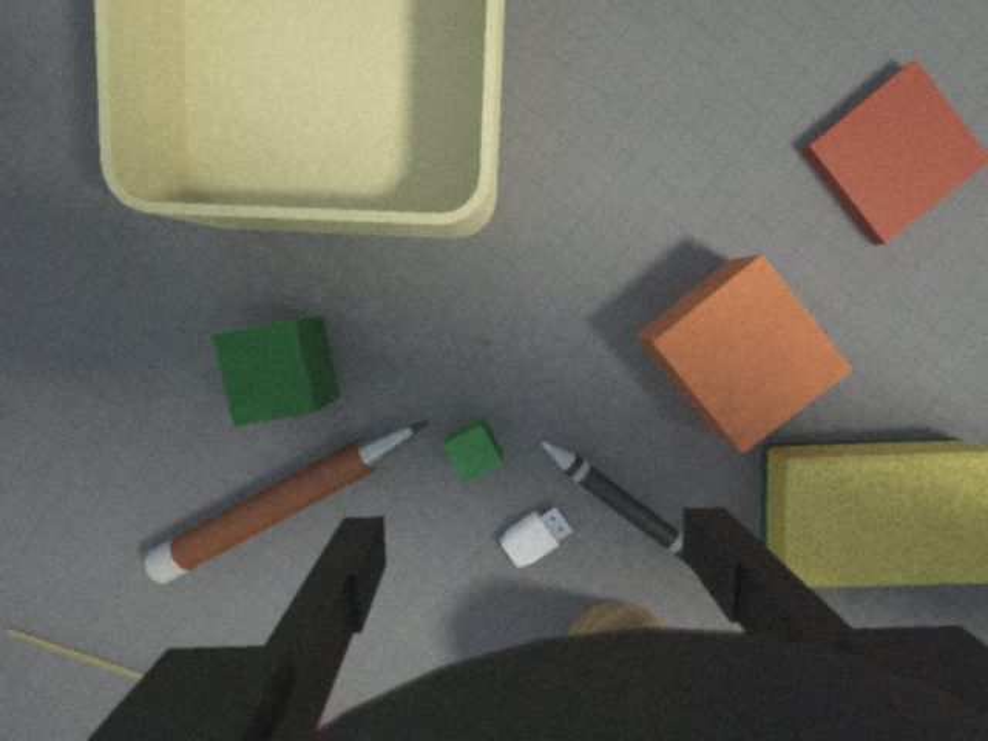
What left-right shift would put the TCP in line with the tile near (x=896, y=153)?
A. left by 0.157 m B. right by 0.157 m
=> B
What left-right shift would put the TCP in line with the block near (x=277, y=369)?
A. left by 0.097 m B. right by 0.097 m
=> A
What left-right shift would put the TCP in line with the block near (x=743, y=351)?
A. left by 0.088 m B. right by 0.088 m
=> B
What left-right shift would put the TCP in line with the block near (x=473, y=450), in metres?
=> Left by 0.018 m.
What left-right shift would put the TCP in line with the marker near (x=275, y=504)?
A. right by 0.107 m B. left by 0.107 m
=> B
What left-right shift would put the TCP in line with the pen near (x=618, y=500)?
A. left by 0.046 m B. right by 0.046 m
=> B
